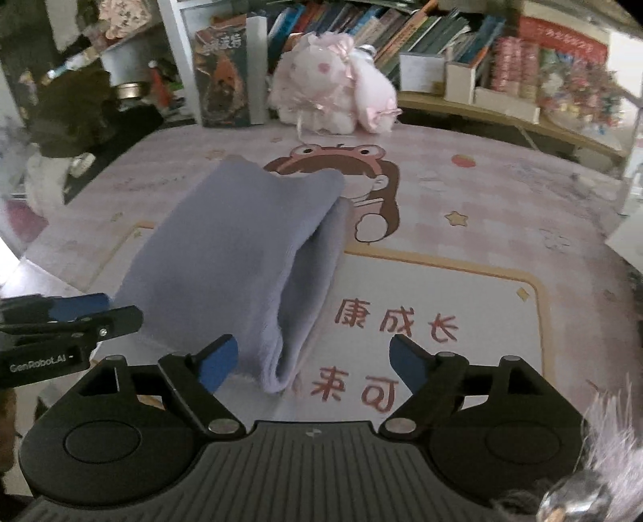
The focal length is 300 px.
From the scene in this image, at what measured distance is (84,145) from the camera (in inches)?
22.05

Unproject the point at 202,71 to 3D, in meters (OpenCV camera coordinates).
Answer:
(-0.231, -0.418, 0.511)

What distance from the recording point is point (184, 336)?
201mm

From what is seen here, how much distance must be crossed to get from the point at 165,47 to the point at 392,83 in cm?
84.2

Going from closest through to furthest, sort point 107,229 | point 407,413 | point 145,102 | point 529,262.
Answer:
point 407,413 → point 529,262 → point 107,229 → point 145,102

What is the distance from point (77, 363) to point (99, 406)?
11.0 centimetres

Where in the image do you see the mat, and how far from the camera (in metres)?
(482, 225), 0.284 metres

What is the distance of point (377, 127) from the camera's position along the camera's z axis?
16.79 inches

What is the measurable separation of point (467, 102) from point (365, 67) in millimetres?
200

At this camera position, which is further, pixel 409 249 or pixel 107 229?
pixel 107 229

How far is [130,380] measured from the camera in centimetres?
6.6

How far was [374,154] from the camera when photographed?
40.4 cm

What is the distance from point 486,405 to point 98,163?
806mm

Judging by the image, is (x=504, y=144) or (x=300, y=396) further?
(x=504, y=144)

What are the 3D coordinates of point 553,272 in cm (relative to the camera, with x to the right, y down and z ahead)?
(24.6, 0.5, 23.0)

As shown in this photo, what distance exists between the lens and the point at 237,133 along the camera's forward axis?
53.4 centimetres

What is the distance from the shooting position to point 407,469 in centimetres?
4.3

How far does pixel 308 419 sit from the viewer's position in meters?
0.188
